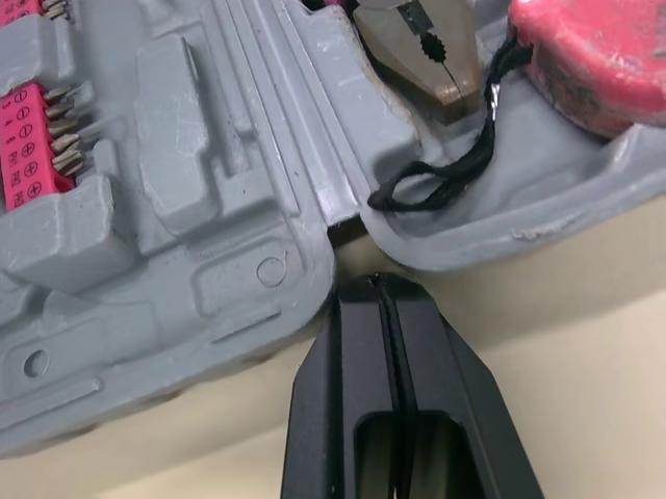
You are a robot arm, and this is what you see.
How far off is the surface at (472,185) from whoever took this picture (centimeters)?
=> 9.6 centimeters
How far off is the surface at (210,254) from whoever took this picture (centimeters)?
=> 10.5 centimeters
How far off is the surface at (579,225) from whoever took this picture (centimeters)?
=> 7.6 centimeters
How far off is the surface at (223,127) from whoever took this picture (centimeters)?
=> 11.1 centimeters
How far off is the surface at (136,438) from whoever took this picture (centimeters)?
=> 9.8 centimeters
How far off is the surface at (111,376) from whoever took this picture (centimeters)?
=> 8.7 centimeters
